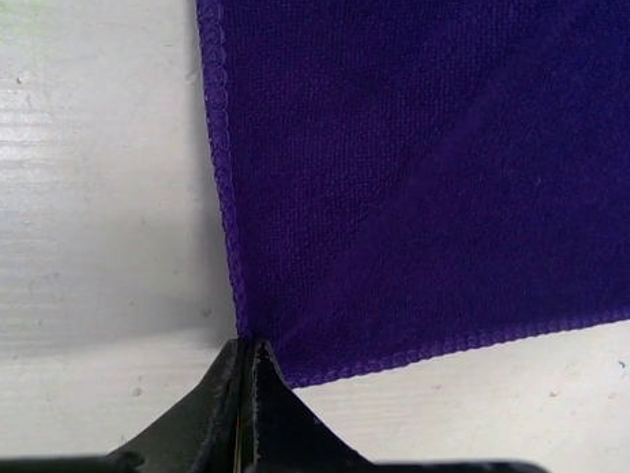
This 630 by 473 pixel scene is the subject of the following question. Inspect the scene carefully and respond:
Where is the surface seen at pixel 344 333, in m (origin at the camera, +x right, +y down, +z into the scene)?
(0.009, 0.030, 0.165)

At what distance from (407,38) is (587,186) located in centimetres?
7.8

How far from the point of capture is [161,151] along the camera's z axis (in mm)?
131

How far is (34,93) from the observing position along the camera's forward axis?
11.7 cm

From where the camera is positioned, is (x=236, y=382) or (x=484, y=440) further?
(x=484, y=440)

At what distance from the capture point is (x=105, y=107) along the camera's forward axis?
12.3 cm

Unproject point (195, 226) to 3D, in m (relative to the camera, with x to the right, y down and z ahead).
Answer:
(-0.032, -0.003, 0.143)

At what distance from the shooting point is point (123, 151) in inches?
5.05

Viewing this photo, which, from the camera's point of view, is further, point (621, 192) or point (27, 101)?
point (621, 192)

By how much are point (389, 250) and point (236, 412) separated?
3.18 inches

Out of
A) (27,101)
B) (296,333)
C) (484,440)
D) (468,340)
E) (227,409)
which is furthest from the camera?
(484,440)

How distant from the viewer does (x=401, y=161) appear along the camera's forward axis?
0.151m

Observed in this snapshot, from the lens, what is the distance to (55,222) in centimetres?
13.1

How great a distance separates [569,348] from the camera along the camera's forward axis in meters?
0.210

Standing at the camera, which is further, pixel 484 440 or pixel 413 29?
pixel 484 440

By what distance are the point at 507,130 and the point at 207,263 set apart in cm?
9.3

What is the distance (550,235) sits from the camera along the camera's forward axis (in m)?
0.174

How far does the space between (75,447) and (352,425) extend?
0.319ft

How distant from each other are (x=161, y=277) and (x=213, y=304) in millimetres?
18

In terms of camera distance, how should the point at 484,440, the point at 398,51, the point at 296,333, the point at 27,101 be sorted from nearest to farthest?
1. the point at 27,101
2. the point at 398,51
3. the point at 296,333
4. the point at 484,440

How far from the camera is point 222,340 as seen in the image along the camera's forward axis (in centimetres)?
16.3

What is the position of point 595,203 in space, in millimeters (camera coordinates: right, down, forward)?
(89, -10, 174)

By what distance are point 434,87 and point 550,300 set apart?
0.289ft
